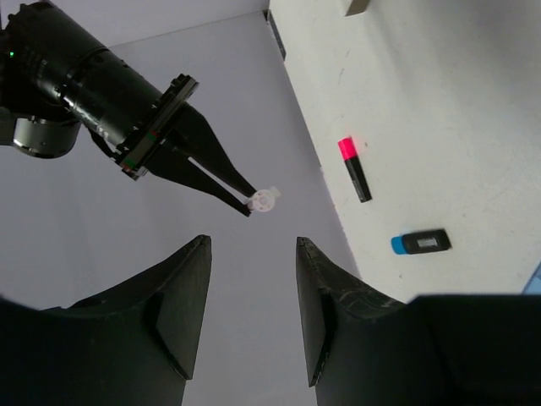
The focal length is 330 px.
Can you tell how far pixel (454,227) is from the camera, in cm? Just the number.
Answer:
34.9
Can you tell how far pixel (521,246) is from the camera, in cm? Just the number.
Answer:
27.3
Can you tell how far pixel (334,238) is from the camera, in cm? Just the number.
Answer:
71.6
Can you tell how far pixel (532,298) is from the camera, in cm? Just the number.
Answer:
3.4
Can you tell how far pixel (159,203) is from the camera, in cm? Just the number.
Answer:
69.6
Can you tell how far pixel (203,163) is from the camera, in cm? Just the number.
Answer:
23.2
